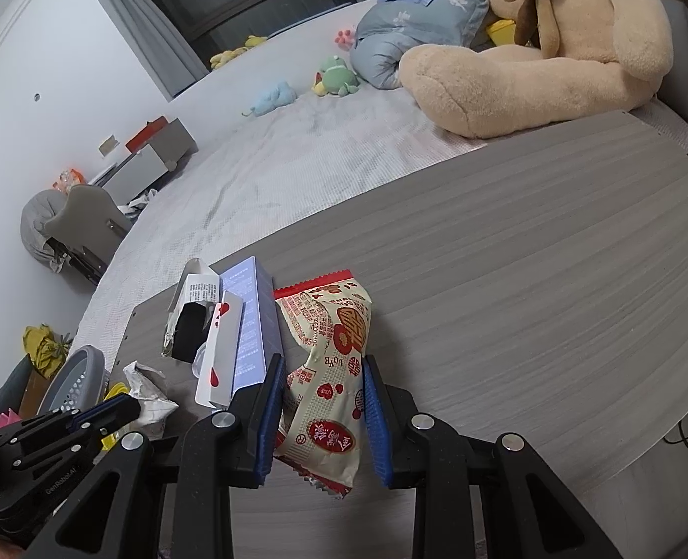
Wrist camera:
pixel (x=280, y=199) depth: 62 centimetres
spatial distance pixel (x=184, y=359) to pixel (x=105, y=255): 156 centimetres
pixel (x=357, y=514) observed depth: 12 centimetres
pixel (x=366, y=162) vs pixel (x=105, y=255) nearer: Pixel (x=366, y=162)
